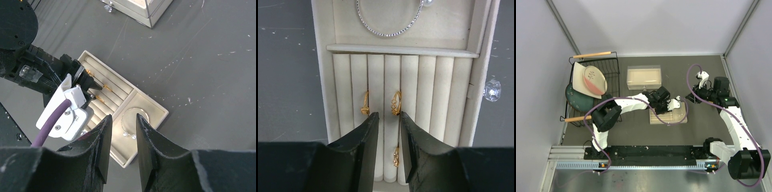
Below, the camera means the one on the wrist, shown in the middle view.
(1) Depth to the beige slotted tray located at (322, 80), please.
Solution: About 138mm.
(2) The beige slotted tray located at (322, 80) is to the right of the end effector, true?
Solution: No.
